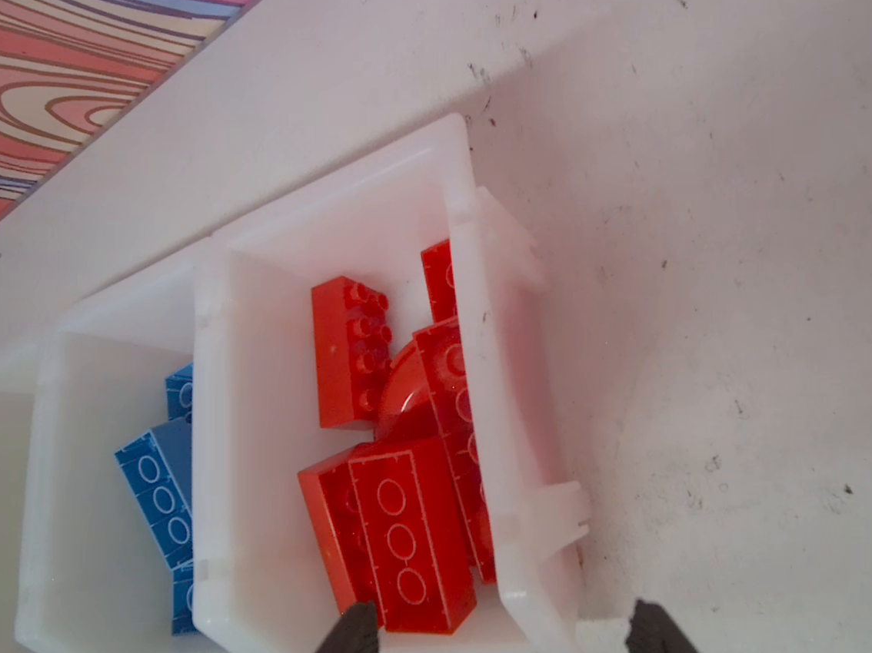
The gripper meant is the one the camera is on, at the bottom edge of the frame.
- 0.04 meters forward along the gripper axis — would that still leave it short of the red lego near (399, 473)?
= Yes
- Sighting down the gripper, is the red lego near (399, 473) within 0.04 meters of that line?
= No
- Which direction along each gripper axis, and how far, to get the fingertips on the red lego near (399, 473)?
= Left: 0.034 meters, down: 0.040 meters, forward: 0.088 meters
